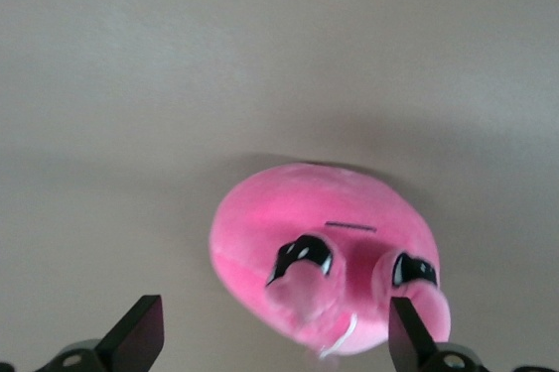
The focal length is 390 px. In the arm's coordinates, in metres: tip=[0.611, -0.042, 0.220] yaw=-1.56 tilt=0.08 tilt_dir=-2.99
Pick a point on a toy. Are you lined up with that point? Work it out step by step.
Toy: pixel (318, 243)
Going straight down, the gripper lands at: (281, 256)
Gap right in the image ≈ 0.022 m
Gap up in the image ≈ 0.006 m
Image right, in the arm's axes = (cos(yaw), sin(yaw)) = (cos(-1.56), sin(-1.56)) = (0.011, -1.000)
Image up, in the arm's axes = (-sin(yaw), cos(yaw)) = (1.000, 0.011)
Move = gap right × image right + gap up × image up = 0.022 × (0.011, -1.000) + 0.006 × (1.000, 0.011) = (0.006, -0.022) m
Goal = tip + move = (0.611, -0.042) + (0.006, -0.022) = (0.617, -0.064) m
Distance to move = √(0.006² + (-0.022)²) = 0.023 m
Lined up (within 0.02 m)? 0.023 ≥ 0.02, so no
